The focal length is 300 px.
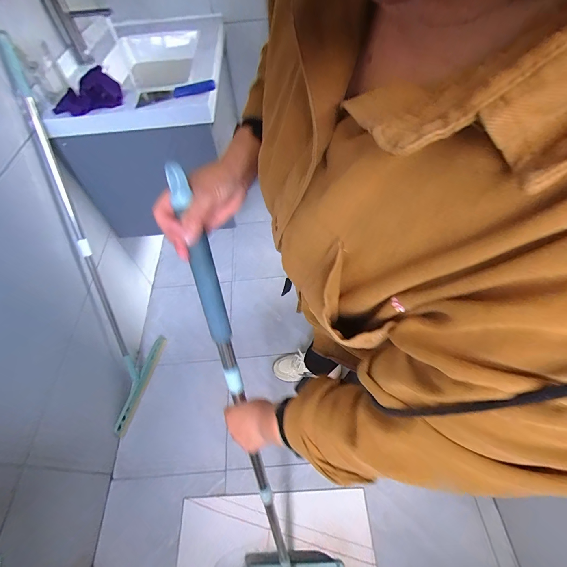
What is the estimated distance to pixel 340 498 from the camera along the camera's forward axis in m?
0.963

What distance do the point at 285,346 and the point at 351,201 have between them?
3.882 ft

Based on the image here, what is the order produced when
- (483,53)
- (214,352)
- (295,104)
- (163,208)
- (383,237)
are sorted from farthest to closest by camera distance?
(214,352), (163,208), (295,104), (383,237), (483,53)

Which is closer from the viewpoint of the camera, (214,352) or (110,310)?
(110,310)

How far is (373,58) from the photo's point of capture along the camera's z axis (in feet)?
0.539

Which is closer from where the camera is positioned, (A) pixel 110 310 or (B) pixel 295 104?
(B) pixel 295 104

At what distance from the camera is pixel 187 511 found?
991 mm

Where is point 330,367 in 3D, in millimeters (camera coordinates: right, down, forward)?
(174, 313, 1114)

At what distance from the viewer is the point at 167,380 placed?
125.1cm

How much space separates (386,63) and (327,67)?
31mm

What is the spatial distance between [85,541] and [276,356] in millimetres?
828

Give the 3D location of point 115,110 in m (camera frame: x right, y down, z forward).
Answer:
(-0.464, -0.478, 0.831)

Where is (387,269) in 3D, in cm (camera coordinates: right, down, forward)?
(5.9, -0.8, 17.0)

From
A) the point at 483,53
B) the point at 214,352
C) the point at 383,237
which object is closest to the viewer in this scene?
the point at 483,53

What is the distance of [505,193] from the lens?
11.6 centimetres

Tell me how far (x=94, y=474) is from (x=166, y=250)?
106.1cm

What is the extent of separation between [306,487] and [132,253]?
116.6 cm

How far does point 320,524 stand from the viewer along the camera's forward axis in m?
0.936

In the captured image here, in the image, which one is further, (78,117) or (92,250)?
(92,250)

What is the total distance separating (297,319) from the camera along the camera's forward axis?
138.1cm

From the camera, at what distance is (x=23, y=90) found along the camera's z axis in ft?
2.460

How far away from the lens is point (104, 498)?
99.1 cm

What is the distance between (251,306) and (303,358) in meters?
0.402
